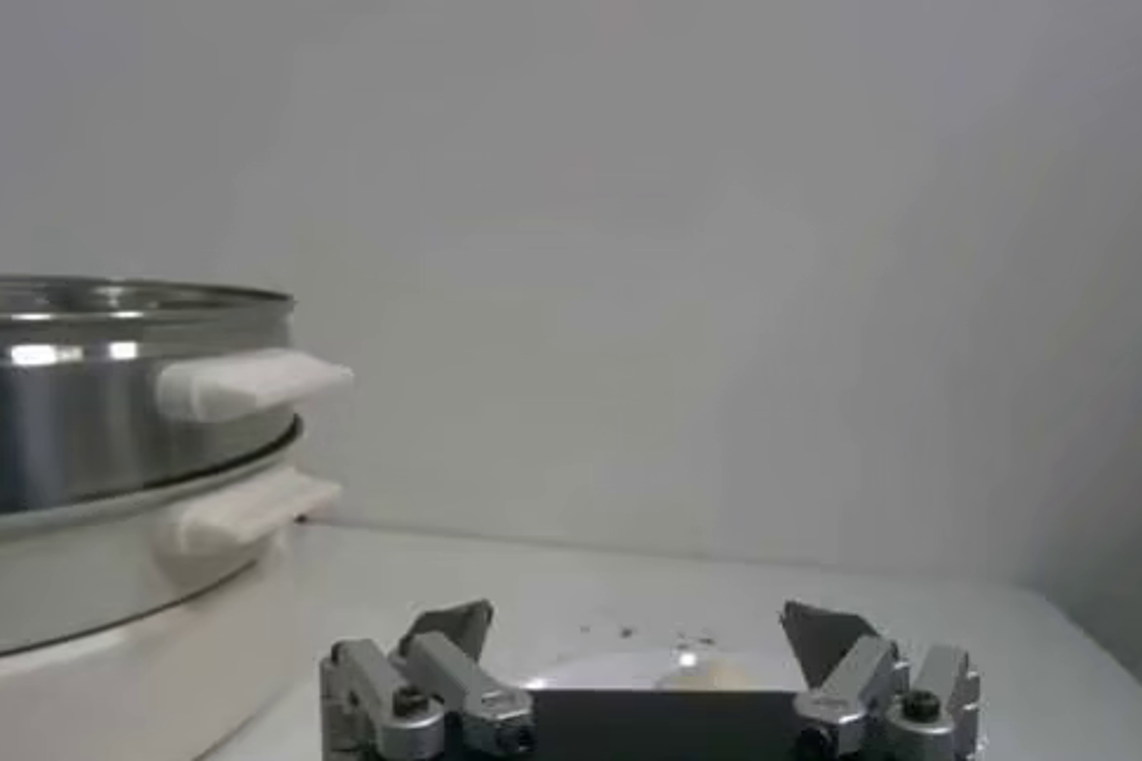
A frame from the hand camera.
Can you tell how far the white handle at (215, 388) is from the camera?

31.1 cm from the camera.

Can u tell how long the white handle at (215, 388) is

Best guess, 9.2 cm.

